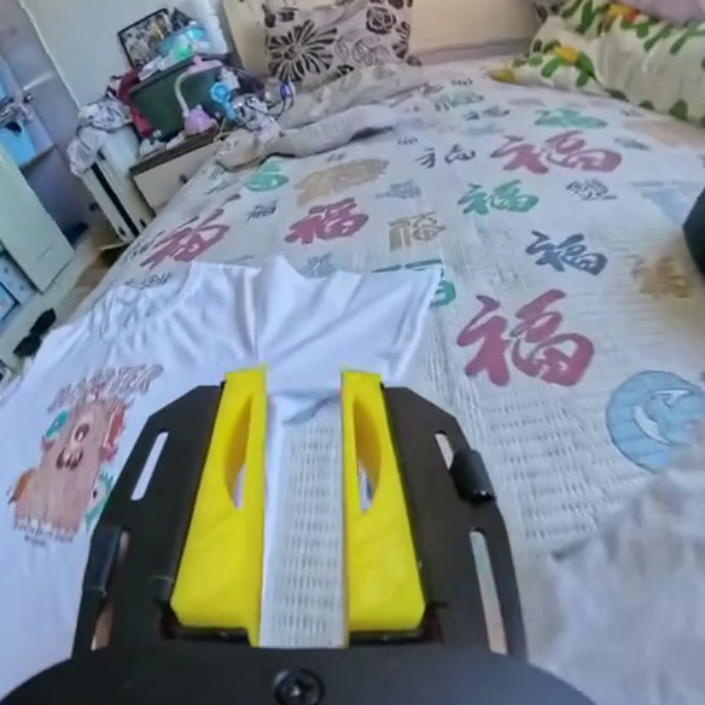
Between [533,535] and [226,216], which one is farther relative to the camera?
[226,216]

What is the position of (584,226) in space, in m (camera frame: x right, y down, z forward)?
(0.275, -0.149, 0.421)

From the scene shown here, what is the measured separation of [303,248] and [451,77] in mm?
1092

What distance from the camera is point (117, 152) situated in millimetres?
1591

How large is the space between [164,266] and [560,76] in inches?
44.86

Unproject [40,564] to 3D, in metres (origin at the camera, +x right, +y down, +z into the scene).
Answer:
(-0.310, 0.211, 0.285)

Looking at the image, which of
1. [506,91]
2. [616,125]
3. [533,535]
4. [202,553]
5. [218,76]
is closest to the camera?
[202,553]

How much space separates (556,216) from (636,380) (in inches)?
10.01

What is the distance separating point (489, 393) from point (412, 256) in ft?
0.712

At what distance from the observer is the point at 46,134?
1.920 metres

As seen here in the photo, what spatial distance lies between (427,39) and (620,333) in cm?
182.9

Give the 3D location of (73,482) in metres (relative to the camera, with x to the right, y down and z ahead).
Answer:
(-0.304, 0.139, 0.353)

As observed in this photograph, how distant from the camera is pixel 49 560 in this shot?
288 millimetres

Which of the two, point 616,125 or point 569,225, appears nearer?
point 569,225

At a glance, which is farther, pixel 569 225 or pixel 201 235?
pixel 201 235

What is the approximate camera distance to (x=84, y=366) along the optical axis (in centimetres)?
50.5

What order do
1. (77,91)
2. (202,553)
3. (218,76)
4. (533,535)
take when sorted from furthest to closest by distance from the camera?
(77,91) > (218,76) > (533,535) > (202,553)

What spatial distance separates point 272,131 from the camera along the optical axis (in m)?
0.996

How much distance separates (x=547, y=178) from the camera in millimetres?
523

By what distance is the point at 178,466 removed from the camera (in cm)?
7.9

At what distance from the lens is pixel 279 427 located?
1.107 ft

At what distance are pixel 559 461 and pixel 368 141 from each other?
83.0 centimetres

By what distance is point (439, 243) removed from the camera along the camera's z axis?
0.465 m
